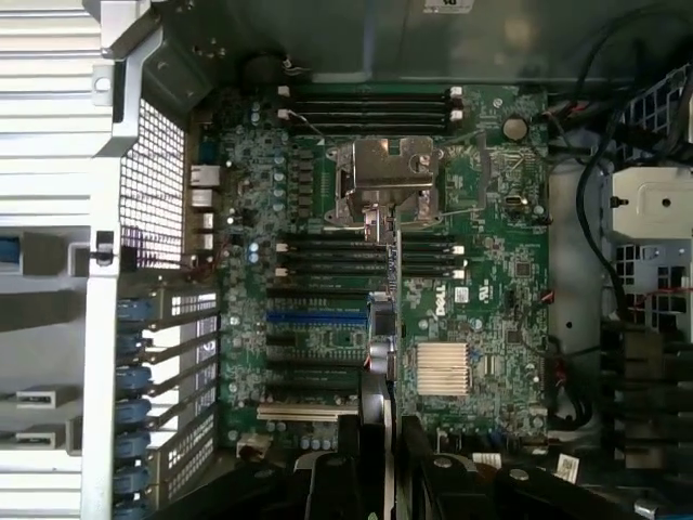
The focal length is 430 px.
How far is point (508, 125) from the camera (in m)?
0.368
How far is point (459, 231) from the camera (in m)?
0.371
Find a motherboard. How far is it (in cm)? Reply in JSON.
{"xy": [338, 179], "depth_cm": 36.8}
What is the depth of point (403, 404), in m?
0.366
